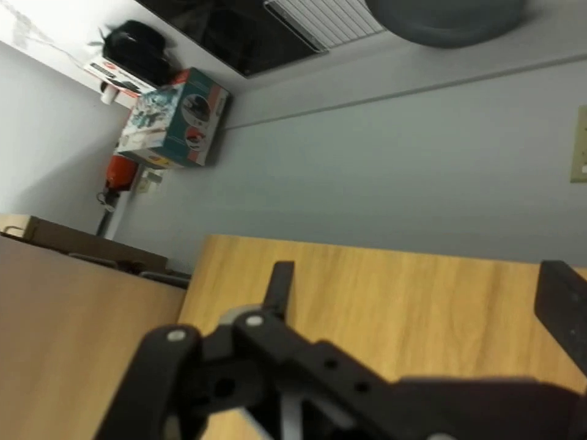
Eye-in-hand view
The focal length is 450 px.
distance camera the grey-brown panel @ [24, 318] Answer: approximately 40.2 cm
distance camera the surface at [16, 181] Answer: approximately 153.0 cm
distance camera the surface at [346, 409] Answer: approximately 8.0 cm
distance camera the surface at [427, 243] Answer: approximately 70.8 cm
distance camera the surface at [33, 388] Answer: approximately 40.4 cm
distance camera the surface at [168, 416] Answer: approximately 8.6 cm
